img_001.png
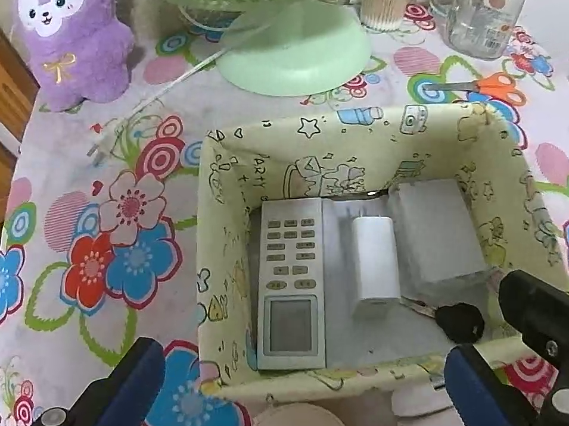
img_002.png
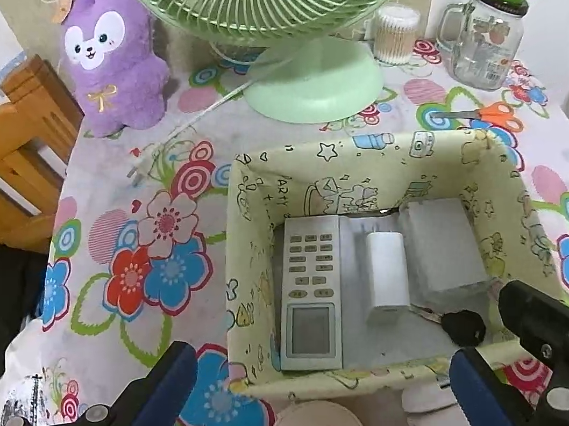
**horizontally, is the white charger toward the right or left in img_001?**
right

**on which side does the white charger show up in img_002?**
right

